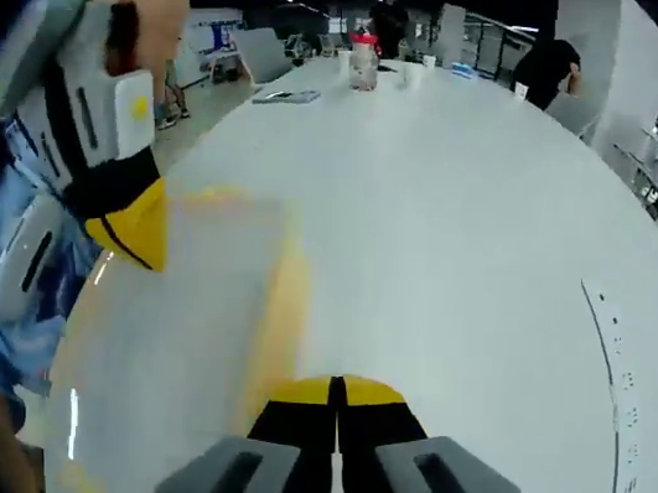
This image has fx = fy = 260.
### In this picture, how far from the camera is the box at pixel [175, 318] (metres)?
~0.195 metres

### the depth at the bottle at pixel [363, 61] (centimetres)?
~54.7 centimetres

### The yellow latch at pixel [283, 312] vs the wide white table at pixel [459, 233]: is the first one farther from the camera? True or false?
false

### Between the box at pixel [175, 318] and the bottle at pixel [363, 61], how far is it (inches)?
~26.9 inches

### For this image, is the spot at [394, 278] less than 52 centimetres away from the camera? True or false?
true

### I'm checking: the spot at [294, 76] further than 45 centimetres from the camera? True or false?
true

